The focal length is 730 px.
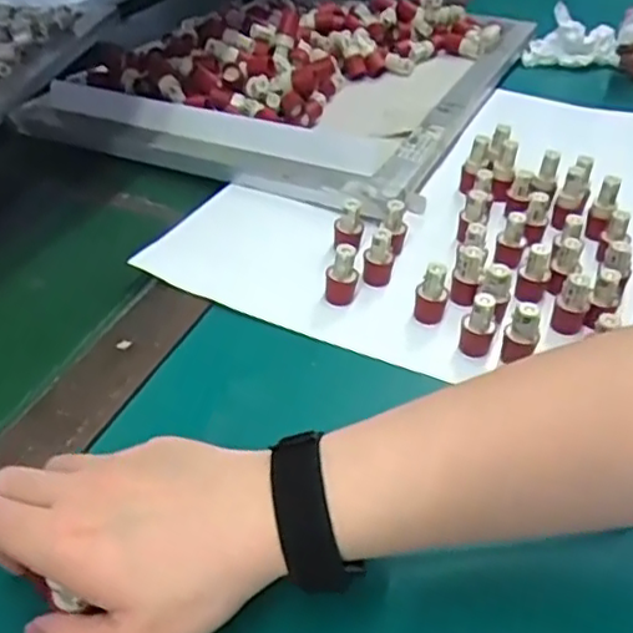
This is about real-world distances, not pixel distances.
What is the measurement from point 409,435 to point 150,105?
1.665 ft

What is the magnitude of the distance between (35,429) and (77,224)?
0.759 feet

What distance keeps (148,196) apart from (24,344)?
0.625ft

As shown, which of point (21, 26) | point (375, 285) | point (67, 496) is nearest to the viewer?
point (67, 496)

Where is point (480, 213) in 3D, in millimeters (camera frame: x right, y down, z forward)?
(131, -82, 585)

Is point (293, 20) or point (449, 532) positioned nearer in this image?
point (449, 532)

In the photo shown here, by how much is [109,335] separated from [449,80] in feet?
1.852

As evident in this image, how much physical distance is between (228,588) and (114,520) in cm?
5.6

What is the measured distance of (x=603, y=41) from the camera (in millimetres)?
953

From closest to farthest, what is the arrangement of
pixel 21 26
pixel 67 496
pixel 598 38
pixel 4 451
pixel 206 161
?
pixel 67 496 → pixel 4 451 → pixel 206 161 → pixel 21 26 → pixel 598 38

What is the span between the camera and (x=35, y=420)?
0.432 metres

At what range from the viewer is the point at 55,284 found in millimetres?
553

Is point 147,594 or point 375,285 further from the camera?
point 375,285

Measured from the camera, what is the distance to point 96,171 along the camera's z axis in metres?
0.696

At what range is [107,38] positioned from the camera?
1002 millimetres

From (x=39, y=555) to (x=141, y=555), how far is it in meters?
0.048

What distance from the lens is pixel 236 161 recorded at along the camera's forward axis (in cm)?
64.9

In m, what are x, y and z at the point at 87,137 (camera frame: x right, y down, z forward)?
(-0.223, -0.174, 0.711)

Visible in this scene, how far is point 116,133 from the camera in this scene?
70.0 centimetres

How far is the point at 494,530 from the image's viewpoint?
0.301m

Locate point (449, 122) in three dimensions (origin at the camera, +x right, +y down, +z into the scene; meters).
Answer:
(0.135, -0.197, 0.745)

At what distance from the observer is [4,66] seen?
0.779m
